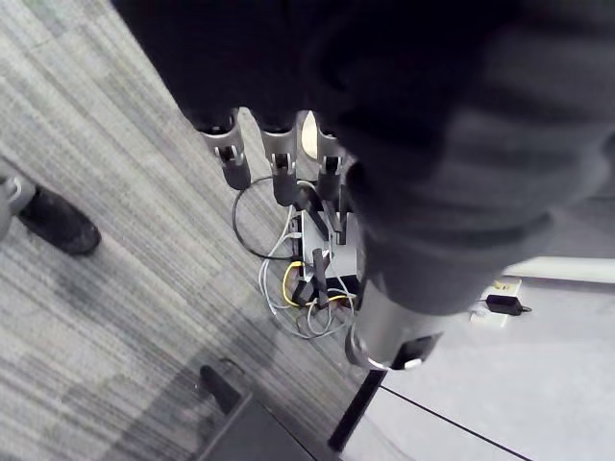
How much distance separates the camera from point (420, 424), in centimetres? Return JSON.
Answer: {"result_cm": 67.0}
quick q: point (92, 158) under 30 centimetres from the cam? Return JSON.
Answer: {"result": false}
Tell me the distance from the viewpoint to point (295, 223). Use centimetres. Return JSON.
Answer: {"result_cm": 71.2}
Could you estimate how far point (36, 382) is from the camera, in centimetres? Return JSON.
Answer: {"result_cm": 45.2}
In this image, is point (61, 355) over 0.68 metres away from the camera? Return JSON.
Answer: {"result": false}
